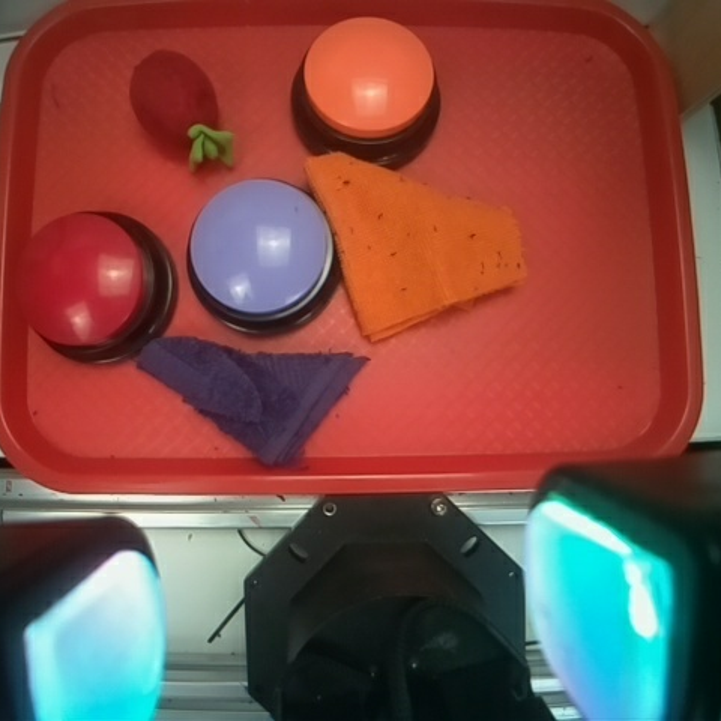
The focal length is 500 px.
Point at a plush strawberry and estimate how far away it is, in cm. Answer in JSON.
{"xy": [173, 93], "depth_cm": 28.4}
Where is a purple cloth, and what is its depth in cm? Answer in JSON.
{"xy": [259, 388], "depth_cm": 29.8}
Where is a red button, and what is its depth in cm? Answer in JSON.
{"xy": [87, 280], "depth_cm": 27.7}
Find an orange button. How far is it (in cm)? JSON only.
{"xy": [368, 78], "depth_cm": 28.0}
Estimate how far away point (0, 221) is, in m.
0.299
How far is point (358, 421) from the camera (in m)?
0.310
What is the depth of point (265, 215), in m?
0.281
